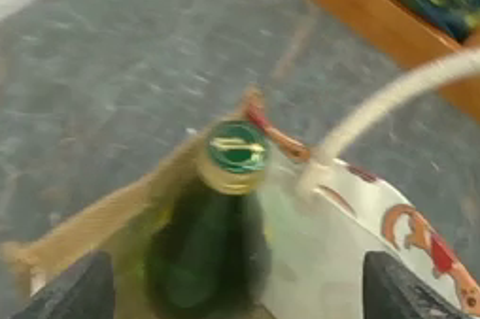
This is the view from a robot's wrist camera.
open gripper how much for the green-and-gold cap? Give it in centimetres.
About 2.6 centimetres
Farther one, the green bottle or the green-and-gold cap?
The green bottle
